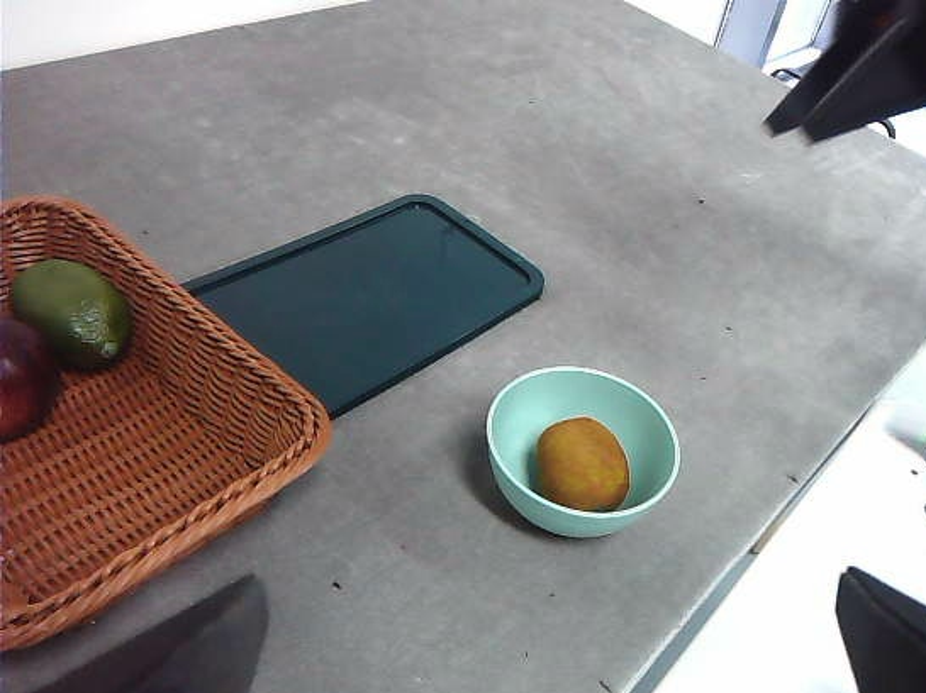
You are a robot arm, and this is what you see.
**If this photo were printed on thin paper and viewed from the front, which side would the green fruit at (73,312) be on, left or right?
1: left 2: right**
1

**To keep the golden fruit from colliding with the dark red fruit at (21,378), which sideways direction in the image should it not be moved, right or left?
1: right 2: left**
2

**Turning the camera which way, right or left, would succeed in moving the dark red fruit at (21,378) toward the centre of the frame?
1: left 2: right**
1

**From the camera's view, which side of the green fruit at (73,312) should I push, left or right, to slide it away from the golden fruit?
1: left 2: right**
2

